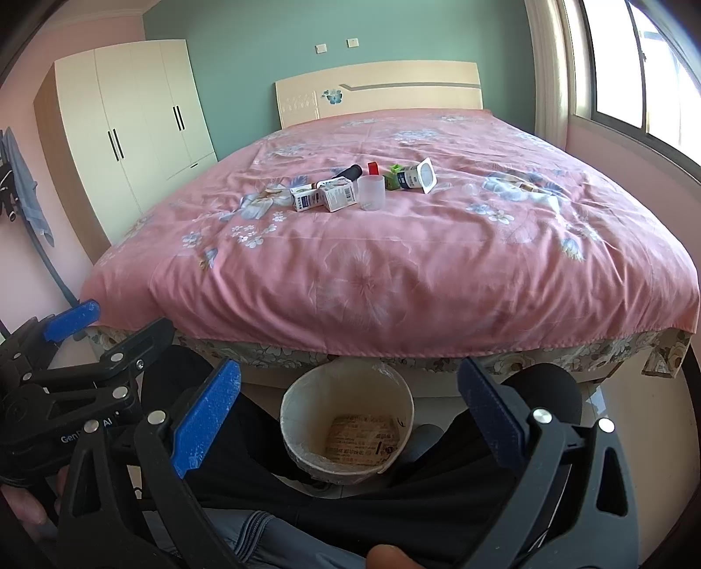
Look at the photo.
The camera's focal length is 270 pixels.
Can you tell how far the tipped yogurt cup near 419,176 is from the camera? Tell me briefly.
Estimated at 0.484 m.
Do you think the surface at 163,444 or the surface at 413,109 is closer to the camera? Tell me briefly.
The surface at 163,444, it seems.
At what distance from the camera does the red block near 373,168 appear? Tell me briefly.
0.588 m.
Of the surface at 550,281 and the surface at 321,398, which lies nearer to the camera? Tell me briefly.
Pretty sure it's the surface at 550,281.
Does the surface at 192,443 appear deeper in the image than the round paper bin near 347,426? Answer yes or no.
no
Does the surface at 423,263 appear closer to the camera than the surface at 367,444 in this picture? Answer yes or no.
yes
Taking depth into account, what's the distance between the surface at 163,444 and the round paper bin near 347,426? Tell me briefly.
I'd say 0.705 m.
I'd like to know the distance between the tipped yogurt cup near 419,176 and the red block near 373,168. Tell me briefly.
That's roughly 0.145 m.
